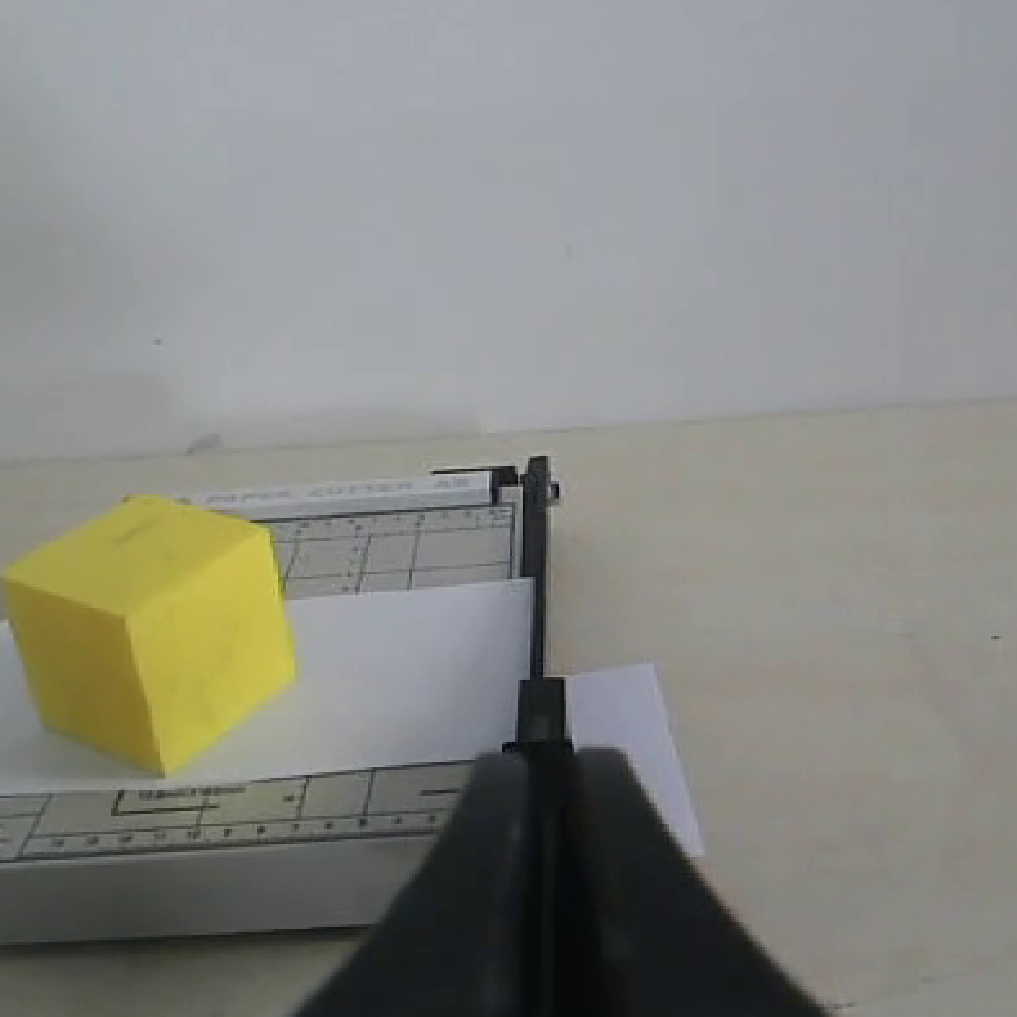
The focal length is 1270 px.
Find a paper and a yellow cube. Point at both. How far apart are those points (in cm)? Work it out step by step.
Paper: pixel (413, 673), depth ~ 44.2 cm
Yellow cube: pixel (150, 626), depth ~ 38.2 cm
Difference across the image ~ 7.5 cm
Depth difference = 44.2 - 38.2 = 6.0 cm
Distance = sqrt(difference across the image**2 + depth difference**2) = sqrt(7.5**2 + 6.0**2) = 9.6 cm
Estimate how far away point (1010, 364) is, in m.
0.689
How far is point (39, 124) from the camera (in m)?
0.635
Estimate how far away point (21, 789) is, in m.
0.402
